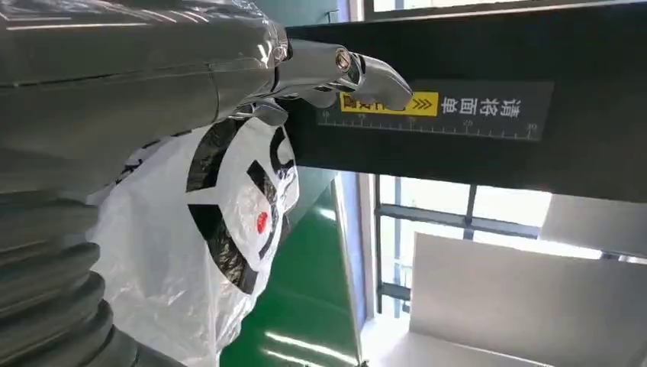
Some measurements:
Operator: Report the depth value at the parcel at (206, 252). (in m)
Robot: 0.244
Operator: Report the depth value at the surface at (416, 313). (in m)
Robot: 1.923
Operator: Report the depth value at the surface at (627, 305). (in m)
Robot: 1.553
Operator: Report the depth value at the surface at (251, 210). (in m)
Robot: 0.280
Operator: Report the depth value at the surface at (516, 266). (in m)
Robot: 1.688
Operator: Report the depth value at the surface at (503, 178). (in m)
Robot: 0.286
